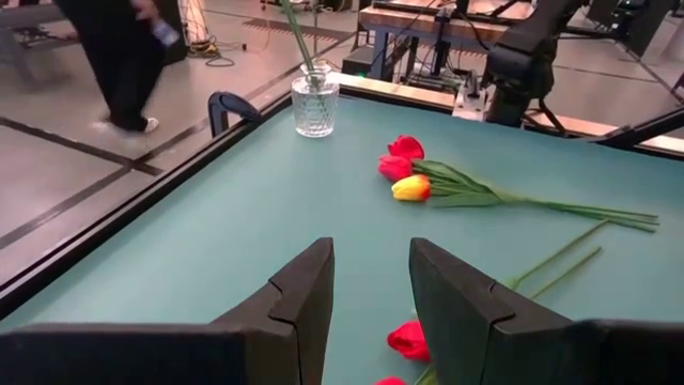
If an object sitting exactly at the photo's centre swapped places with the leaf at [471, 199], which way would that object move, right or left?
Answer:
right
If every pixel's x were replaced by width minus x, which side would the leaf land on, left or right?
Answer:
left
